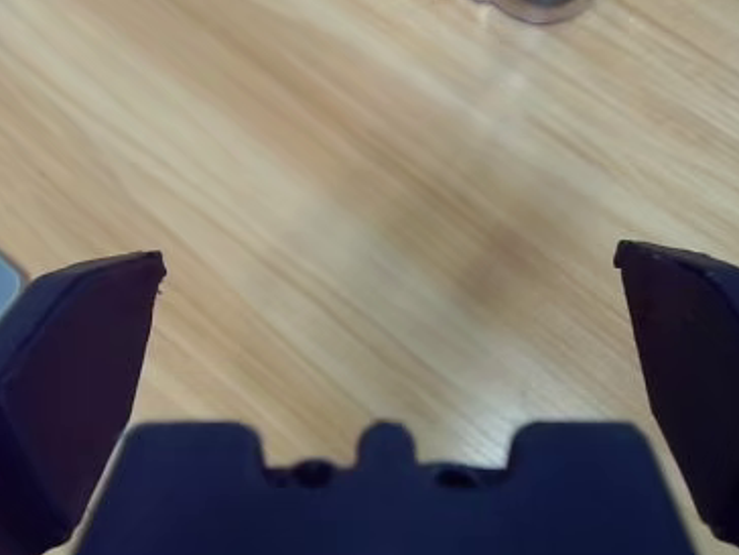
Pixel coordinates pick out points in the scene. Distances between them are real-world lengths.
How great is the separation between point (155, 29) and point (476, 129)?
197mm

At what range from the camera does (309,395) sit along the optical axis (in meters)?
0.31

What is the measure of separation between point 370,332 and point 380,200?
0.235 feet

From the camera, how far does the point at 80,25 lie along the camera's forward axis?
0.37 metres

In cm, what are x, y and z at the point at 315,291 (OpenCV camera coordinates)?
(-2.9, 0.8, 32.2)

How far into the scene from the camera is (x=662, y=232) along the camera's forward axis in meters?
0.31

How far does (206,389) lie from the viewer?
32.0cm

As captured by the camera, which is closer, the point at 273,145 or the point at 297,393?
the point at 297,393

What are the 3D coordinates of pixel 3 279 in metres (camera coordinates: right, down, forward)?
(-0.201, 0.001, 0.336)

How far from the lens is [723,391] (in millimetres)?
88

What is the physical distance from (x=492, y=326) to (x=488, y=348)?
0.01m

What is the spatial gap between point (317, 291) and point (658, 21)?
236 mm

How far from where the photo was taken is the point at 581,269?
0.31 m

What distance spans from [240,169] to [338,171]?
0.06m

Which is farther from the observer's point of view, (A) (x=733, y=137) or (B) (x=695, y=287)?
(A) (x=733, y=137)

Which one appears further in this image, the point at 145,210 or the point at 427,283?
the point at 145,210

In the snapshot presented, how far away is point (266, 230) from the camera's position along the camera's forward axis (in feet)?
1.09

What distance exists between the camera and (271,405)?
314mm

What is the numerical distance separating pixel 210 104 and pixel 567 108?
0.652ft

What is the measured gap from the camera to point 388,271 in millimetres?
319

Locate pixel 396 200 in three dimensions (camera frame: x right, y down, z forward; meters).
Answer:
(0.015, -0.042, 0.325)
